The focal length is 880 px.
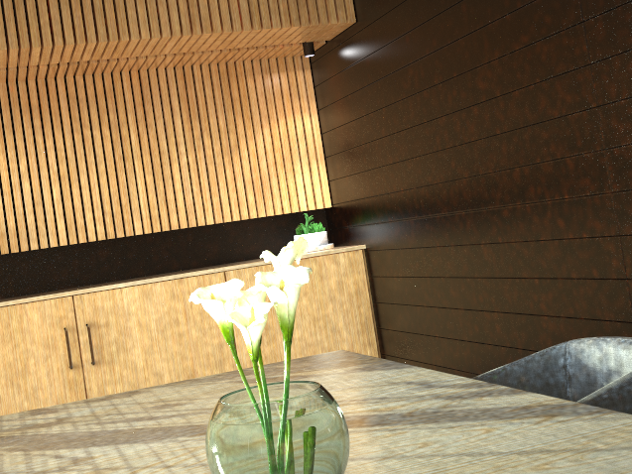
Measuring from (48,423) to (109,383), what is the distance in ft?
12.1

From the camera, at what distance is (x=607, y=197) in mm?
4584

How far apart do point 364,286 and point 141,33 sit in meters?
2.81

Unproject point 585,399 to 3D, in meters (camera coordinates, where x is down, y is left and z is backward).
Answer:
(0.49, -0.81, -2.76)

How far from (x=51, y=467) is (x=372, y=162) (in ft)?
16.4

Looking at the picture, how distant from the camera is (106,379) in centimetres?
676

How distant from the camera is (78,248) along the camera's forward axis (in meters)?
7.50

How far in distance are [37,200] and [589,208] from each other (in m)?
4.50

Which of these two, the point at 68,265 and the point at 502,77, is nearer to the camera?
the point at 502,77

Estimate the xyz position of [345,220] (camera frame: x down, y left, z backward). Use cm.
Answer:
(-15, -26, -787)

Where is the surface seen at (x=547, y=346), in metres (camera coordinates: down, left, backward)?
(0.64, -1.34, -5.29)

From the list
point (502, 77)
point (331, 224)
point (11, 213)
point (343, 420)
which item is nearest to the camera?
point (343, 420)

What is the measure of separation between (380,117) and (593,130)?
250 cm

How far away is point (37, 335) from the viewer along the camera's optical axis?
21.6 feet

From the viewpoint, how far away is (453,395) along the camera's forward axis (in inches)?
107

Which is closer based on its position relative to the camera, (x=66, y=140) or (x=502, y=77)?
(x=502, y=77)

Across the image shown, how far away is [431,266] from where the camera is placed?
6.49m

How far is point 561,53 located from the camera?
15.5 ft

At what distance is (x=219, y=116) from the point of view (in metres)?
7.77

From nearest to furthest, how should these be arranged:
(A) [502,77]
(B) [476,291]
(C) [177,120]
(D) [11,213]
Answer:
(A) [502,77]
(B) [476,291]
(D) [11,213]
(C) [177,120]

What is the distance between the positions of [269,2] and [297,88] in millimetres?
1402

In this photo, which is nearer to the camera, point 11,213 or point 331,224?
point 11,213

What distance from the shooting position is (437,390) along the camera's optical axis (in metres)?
2.81
